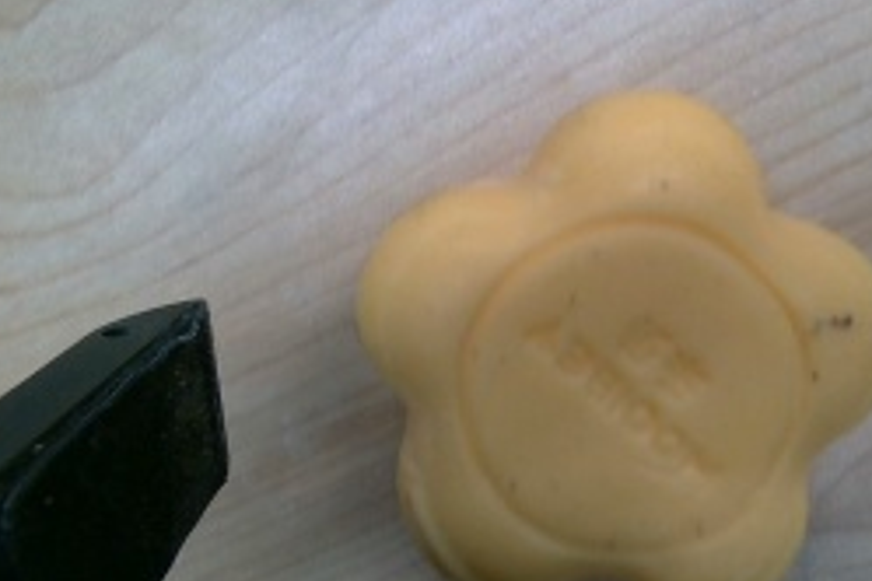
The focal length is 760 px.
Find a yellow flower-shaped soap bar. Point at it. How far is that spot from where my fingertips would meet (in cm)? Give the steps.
Where the fingertips would meet: at (583, 365), depth ≈ 11.4 cm
Yellow flower-shaped soap bar: at (635, 334), depth ≈ 8.2 cm
Ahead = object depth − fingertip depth = 8.2 − 11.4 = -3.2 cm
Right of the fingertips ≈ 0.3 cm
Down from the fingertips ≈ -0.5 cm
Distance = √(ahead² + right² + down²) = √((-3.2)² + 0.3² + (-0.5)²) = 3.3 cm
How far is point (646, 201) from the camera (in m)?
0.081
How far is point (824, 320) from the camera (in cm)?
8.3
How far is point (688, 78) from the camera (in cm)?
11.3
